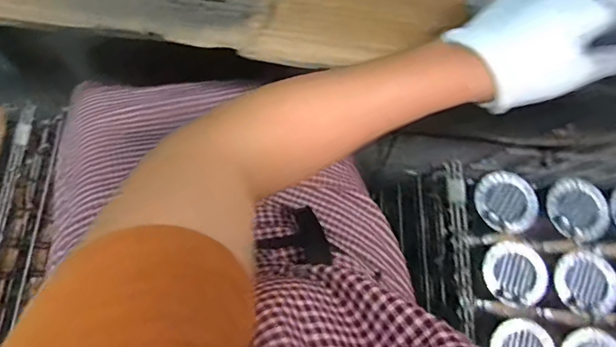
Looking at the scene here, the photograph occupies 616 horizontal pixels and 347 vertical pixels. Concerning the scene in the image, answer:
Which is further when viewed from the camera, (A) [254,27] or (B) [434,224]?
(B) [434,224]

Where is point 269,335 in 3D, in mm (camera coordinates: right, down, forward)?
(-21, 79, 245)

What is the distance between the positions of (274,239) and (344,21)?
219 mm

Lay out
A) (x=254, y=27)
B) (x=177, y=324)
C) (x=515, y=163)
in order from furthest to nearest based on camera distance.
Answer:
(x=515, y=163) → (x=254, y=27) → (x=177, y=324)

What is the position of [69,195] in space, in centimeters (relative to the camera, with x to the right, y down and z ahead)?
(-28.6, 2.7, 54.7)

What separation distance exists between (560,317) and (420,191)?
0.878ft

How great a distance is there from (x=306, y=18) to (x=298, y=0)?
2.1 centimetres

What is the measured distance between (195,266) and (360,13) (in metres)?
0.35

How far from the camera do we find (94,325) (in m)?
0.17

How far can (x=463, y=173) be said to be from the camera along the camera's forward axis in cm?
79.4

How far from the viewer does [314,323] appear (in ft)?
0.90

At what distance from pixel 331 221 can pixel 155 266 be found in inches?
14.35

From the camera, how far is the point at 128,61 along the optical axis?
831 mm

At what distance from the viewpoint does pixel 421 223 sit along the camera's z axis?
0.91 m

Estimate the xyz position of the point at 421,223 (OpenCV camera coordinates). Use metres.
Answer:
(0.188, 0.085, 0.909)

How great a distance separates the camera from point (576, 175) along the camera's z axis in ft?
2.64

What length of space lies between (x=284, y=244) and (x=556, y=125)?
349 millimetres

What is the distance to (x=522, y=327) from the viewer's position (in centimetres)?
73.2

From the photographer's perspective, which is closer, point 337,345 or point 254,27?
point 337,345

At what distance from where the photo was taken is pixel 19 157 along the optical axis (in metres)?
0.72

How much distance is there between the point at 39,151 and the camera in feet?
2.56

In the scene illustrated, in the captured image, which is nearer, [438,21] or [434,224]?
[438,21]

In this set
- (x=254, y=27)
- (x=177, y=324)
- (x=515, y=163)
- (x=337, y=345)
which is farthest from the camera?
(x=515, y=163)
